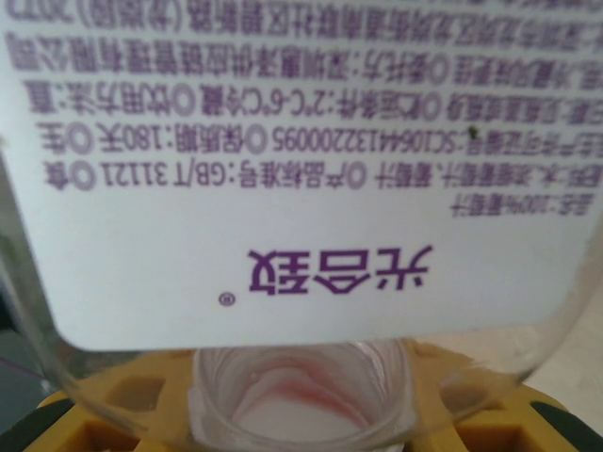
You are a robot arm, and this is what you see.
What distance separates the point at (230, 266) from the camera, in cm?

5.8 centimeters

What distance separates the point at (311, 79) from the camera, in cm?

5.3 centimeters

What distance separates the point at (517, 120) from the camera, in cm?

5.8 centimeters

What distance separates the point at (467, 277) from the camera, in cm?

6.2 centimeters

